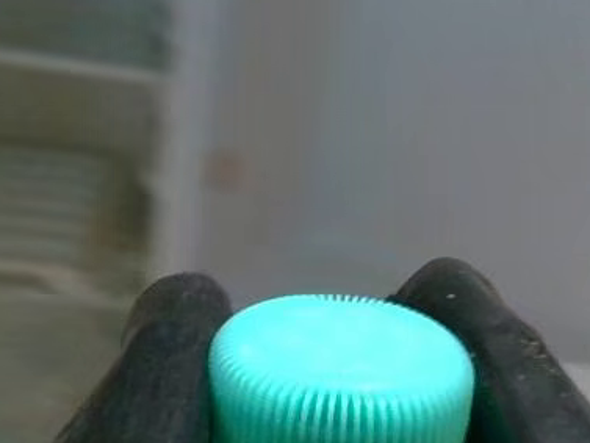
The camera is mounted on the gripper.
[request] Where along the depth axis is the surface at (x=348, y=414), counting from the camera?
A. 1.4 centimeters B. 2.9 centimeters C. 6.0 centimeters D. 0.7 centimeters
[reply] C. 6.0 centimeters
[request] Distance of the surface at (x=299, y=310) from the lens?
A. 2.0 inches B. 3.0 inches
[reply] B. 3.0 inches
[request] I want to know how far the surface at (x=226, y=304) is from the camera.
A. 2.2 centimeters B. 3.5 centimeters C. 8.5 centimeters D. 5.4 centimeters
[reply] C. 8.5 centimeters
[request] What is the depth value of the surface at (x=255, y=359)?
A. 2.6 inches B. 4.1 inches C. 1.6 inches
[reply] A. 2.6 inches
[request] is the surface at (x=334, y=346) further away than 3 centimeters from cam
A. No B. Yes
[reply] B. Yes
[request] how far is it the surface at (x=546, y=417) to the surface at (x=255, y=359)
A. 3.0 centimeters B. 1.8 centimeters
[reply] A. 3.0 centimeters
